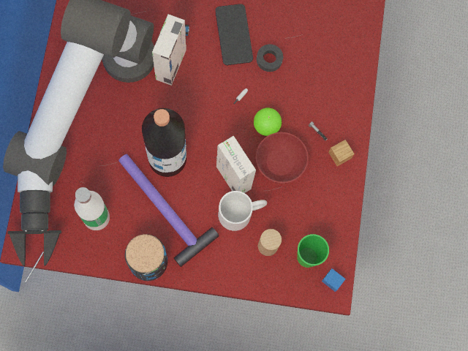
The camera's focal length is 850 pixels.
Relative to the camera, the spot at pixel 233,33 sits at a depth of 2.0 metres.
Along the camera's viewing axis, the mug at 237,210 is 1.9 metres out.
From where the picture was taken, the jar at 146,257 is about 1.8 metres away.
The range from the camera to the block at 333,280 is 1.9 metres.
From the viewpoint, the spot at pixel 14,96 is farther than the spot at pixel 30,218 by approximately 0.3 metres.
